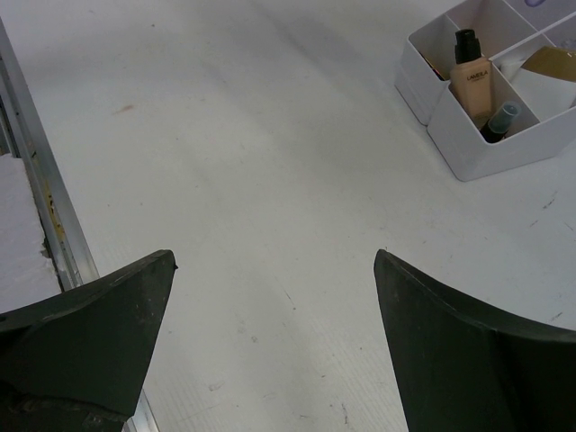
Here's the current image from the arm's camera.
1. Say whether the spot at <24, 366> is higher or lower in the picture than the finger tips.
lower
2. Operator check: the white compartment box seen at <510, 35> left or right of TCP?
right
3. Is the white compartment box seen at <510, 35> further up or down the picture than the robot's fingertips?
up
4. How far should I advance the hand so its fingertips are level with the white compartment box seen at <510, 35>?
~34.4 cm
